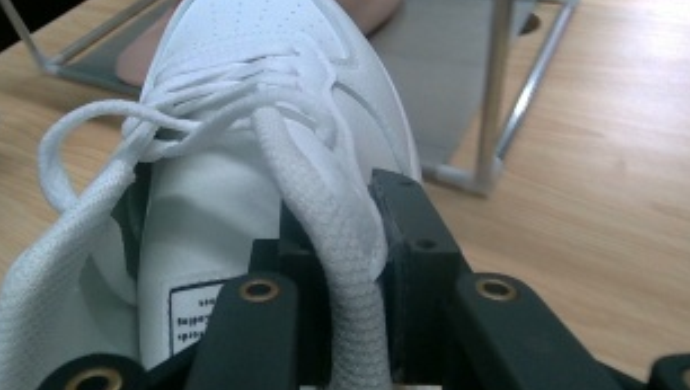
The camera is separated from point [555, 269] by 0.28 meters.
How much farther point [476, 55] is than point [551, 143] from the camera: 0.08 meters.
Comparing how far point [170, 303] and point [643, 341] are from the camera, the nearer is point [170, 303].
